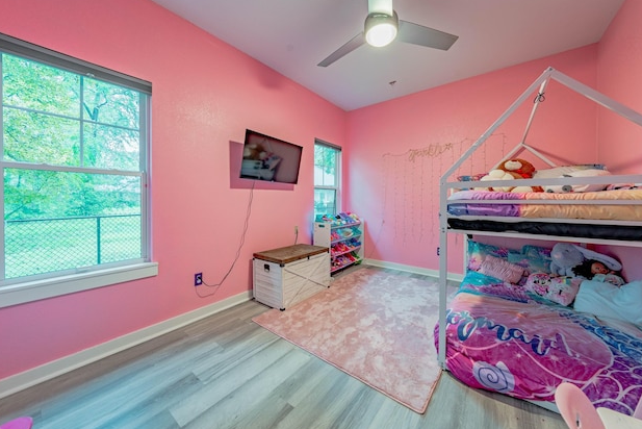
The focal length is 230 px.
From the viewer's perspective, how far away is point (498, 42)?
2.28 metres

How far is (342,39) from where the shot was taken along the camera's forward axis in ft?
7.29

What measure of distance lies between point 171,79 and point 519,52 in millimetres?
3414

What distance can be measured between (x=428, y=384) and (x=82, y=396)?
2.00 metres

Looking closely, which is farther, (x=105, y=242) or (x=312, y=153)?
(x=312, y=153)

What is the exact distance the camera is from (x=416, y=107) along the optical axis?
3374 mm

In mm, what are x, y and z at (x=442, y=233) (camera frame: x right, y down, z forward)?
(810, 128, 1555)

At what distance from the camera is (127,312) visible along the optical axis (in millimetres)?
1719

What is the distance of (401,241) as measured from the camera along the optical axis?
360 centimetres

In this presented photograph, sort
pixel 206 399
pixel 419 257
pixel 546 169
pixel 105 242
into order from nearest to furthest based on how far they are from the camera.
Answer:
pixel 206 399
pixel 105 242
pixel 546 169
pixel 419 257

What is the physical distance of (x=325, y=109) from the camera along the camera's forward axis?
361 cm

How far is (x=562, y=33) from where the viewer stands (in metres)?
2.18

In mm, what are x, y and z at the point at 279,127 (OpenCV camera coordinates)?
(-519, -1077, 2871)

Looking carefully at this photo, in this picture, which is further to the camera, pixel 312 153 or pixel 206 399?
pixel 312 153

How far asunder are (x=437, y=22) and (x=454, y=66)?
835mm

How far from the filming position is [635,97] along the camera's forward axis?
1662 mm

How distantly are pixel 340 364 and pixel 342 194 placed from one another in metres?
2.96

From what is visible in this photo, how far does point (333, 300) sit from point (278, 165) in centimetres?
165

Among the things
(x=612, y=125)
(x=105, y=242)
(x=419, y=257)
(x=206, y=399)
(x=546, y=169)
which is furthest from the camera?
(x=419, y=257)

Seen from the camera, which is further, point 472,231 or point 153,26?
point 153,26

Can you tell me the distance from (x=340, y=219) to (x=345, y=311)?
160 cm

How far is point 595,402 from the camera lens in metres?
1.09

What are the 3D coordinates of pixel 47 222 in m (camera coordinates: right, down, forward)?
(-1.74, 0.05, 1.45)
